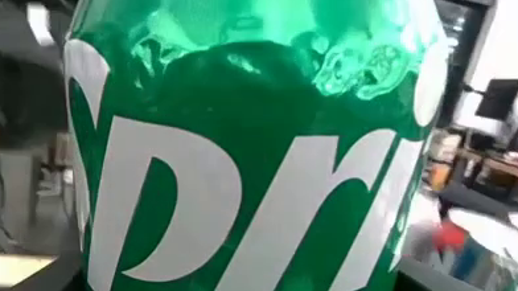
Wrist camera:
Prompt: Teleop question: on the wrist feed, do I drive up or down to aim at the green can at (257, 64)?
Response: up

